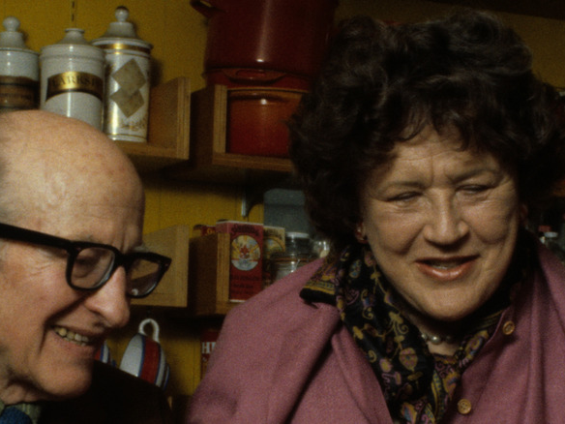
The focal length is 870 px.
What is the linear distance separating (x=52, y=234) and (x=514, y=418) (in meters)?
0.71

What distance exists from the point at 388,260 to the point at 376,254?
0.03m

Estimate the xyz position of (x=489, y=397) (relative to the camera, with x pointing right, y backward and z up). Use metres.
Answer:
(0.31, -1.30, -0.28)

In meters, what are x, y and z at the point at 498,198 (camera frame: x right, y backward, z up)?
(0.31, -1.26, 0.02)

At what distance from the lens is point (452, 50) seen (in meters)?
1.29

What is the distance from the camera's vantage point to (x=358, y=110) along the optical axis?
1.31m

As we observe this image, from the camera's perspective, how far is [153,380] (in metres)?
2.10

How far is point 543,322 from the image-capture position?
135 cm

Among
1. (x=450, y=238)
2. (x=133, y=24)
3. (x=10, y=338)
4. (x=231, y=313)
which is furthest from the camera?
(x=133, y=24)

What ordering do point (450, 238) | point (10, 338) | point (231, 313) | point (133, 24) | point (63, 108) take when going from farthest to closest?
1. point (133, 24)
2. point (63, 108)
3. point (231, 313)
4. point (450, 238)
5. point (10, 338)

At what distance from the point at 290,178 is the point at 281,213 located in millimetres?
255

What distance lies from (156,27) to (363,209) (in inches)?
51.2

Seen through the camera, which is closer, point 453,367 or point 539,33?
point 453,367

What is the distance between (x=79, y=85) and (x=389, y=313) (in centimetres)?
103

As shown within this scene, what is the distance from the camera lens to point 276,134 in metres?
2.22

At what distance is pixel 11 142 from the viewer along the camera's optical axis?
1067 millimetres

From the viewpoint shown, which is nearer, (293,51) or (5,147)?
(5,147)

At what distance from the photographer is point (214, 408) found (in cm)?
135

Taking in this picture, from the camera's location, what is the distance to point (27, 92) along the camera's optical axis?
2.01m

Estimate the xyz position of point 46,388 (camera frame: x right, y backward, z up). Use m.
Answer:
(-0.28, -1.02, -0.21)

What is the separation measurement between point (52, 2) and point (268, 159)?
0.74 m

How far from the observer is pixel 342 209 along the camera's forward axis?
144cm
